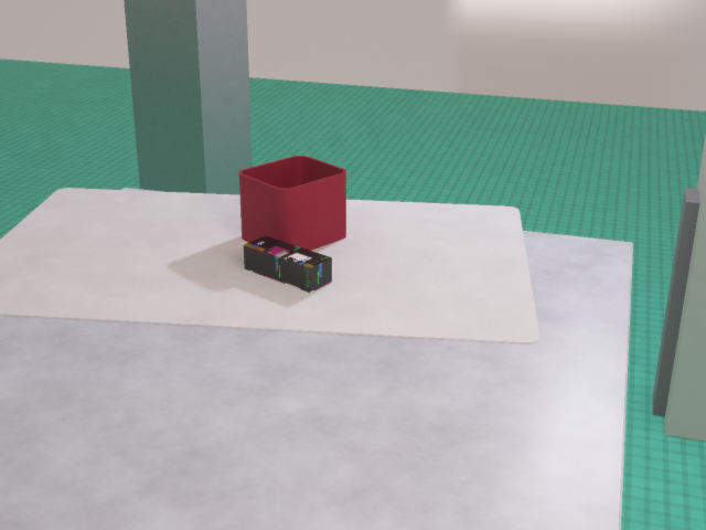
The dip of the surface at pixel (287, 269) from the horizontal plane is 90 deg.
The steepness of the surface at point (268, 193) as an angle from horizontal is 90 deg.
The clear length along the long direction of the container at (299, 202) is 0.11 m.
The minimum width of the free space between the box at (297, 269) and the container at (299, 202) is 0.02 m.
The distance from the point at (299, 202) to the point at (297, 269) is 0.11 m.
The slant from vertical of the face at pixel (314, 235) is 0 deg.
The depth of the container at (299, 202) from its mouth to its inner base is 0.09 m.
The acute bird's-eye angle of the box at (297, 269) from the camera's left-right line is 39 deg.
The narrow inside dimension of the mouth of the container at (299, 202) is 0.09 m.
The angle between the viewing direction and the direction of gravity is 66 deg.
